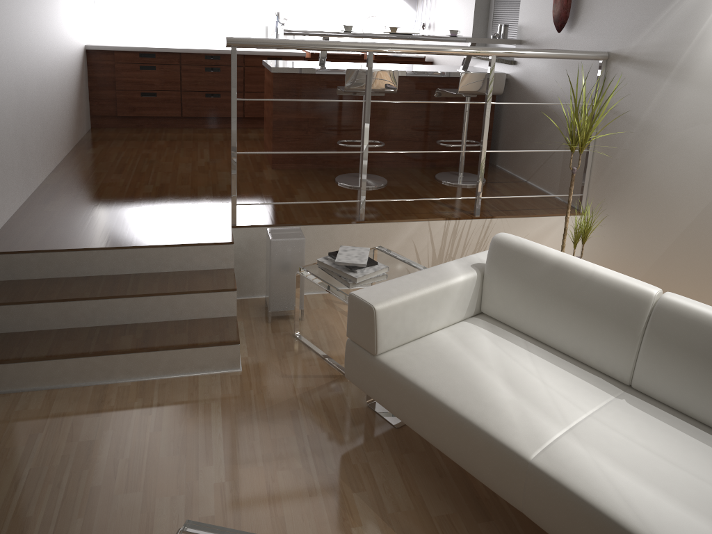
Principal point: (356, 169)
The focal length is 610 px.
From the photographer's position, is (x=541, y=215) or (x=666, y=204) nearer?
(x=666, y=204)

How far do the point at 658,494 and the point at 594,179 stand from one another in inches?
98.4

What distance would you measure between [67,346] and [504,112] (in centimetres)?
368

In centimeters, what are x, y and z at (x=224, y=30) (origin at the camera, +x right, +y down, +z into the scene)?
(-140, -148, 648)

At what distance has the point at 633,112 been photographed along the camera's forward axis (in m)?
3.57

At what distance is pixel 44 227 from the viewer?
3.29 meters

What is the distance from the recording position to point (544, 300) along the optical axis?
8.03 feet

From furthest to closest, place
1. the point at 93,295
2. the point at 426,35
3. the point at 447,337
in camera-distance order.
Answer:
the point at 426,35 → the point at 93,295 → the point at 447,337

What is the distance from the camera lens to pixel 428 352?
7.70 feet

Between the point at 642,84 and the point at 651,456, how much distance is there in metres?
2.28

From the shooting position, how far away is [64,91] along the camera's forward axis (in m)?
4.82

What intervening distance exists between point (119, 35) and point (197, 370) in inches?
181

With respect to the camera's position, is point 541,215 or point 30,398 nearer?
point 30,398

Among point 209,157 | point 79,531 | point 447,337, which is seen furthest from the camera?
point 209,157

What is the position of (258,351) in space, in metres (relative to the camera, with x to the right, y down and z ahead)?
(-0.49, 0.90, 3.03)

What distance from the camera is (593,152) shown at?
12.9ft

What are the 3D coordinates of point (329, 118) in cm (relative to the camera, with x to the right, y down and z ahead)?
(-21, -40, 476)

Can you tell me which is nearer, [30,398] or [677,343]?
[677,343]

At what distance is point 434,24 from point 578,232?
150 inches

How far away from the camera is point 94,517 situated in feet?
6.57

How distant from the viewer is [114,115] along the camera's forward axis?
19.6 feet

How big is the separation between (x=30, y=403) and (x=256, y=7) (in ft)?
16.2

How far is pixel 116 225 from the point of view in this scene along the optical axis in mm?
3370
